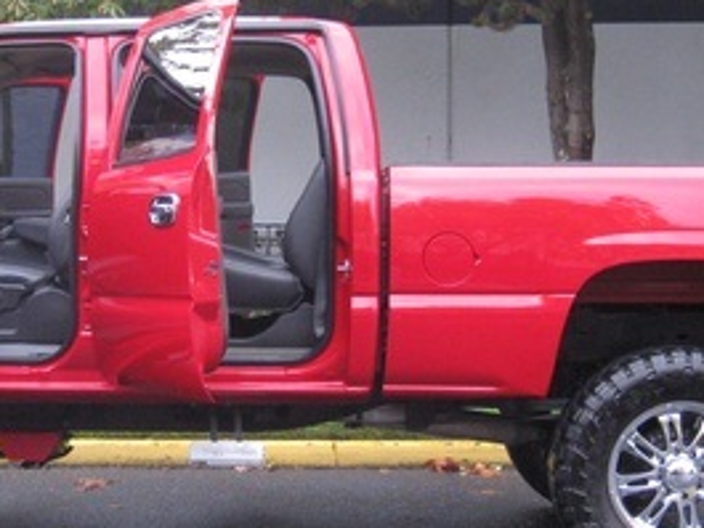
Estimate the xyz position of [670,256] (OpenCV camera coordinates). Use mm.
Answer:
(1139, -29, 6117)

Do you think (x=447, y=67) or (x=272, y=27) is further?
(x=447, y=67)

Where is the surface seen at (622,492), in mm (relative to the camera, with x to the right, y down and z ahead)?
(988, 835, 6238)

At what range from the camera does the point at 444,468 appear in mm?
8902

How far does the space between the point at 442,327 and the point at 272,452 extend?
3.03m

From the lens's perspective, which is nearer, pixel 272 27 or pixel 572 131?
pixel 272 27

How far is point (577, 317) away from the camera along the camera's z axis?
6.63 m

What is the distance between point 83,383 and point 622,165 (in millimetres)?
2153

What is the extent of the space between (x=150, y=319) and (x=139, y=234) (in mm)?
299

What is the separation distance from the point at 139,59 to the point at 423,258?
4.07 feet

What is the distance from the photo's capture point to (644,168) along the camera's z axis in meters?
6.24

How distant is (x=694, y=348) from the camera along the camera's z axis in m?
6.36

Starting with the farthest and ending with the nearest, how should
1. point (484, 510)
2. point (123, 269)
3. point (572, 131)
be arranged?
point (572, 131) → point (484, 510) → point (123, 269)

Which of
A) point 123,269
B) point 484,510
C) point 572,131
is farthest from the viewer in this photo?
point 572,131

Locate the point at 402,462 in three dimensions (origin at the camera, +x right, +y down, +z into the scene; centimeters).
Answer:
(26, 105, 893)

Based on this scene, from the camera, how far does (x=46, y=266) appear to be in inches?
262

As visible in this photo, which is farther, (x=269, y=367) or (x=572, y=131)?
(x=572, y=131)

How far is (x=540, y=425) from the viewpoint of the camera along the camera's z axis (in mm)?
6562

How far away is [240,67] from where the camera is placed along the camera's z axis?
22.6 feet

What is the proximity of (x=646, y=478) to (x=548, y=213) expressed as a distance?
1045 mm

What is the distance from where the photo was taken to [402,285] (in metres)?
6.08

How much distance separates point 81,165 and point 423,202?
1.25 m

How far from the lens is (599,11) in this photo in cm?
1677
